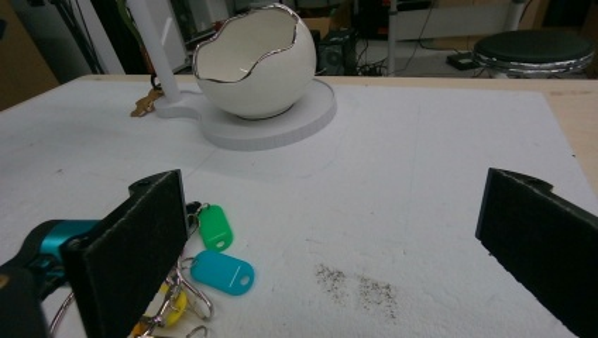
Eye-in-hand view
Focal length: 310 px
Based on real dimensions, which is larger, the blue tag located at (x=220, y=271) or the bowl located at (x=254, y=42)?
the bowl
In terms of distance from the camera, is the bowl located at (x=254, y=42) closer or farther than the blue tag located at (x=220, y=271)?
farther
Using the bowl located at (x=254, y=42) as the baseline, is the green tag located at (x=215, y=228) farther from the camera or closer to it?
closer
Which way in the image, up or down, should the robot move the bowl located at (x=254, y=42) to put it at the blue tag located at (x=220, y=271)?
down
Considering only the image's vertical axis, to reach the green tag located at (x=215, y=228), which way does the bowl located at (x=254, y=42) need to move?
down
